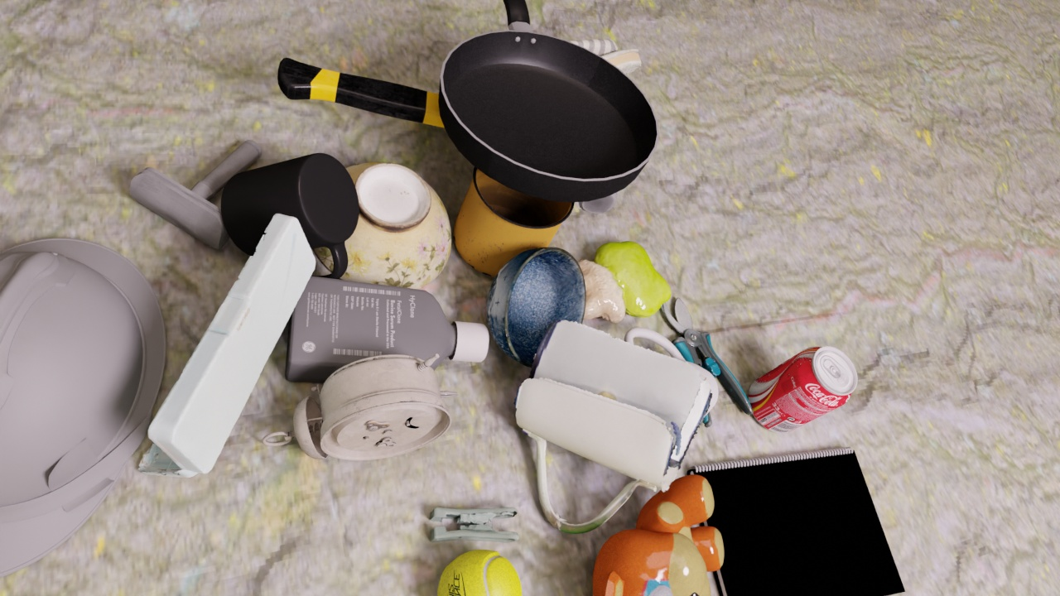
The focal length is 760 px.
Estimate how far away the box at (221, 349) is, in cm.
58.3
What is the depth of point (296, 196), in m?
0.63
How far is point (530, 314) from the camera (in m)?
0.69
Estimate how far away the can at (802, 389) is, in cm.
77.3
